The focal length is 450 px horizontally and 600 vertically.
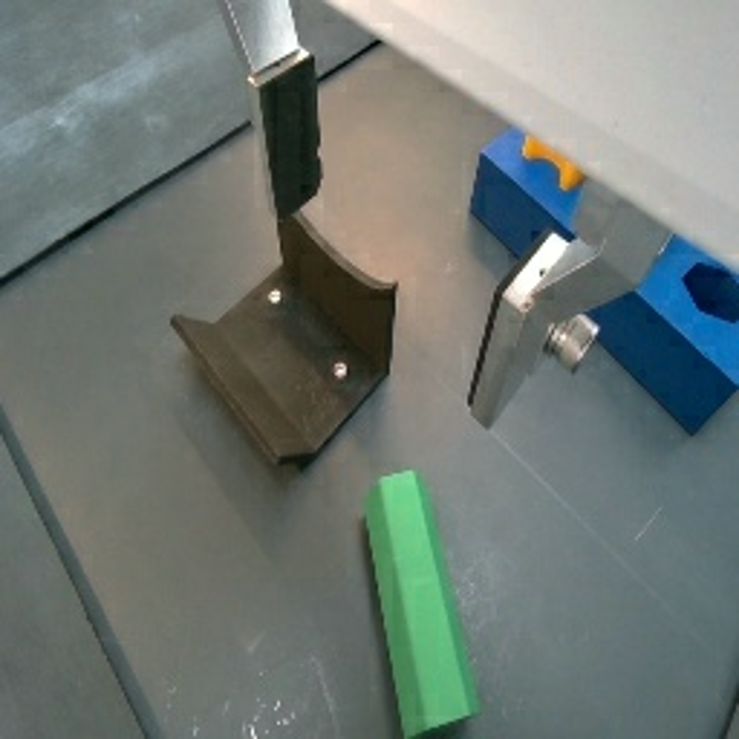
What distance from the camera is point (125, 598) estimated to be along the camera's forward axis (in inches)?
10.66

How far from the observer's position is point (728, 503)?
11.87 inches

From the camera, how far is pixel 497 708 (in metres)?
0.248

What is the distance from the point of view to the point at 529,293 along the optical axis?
0.109 meters

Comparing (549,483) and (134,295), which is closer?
(549,483)

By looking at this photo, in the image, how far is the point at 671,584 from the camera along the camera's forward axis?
278mm

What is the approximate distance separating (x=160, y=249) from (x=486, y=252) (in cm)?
29.1

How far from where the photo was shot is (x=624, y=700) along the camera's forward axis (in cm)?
25.1

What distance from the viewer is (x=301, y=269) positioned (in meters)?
0.361

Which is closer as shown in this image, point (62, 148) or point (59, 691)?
point (59, 691)

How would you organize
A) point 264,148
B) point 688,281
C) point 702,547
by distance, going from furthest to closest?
1. point 688,281
2. point 702,547
3. point 264,148

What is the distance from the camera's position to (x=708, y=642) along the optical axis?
26.4 cm

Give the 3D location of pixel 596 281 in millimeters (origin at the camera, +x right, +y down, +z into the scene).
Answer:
(50, -14, 95)

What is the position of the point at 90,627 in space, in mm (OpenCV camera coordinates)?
(-154, 111, 254)

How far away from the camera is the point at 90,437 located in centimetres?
31.8

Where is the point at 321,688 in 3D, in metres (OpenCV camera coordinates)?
(-0.022, 0.135, 0.252)

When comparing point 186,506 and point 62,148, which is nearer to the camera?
point 186,506

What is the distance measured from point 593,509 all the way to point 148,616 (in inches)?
11.28

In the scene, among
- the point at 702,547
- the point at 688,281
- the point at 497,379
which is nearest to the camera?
the point at 497,379

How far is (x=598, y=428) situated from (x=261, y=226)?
1.011 feet

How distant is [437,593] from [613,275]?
0.182m

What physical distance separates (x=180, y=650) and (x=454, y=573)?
16.7 centimetres
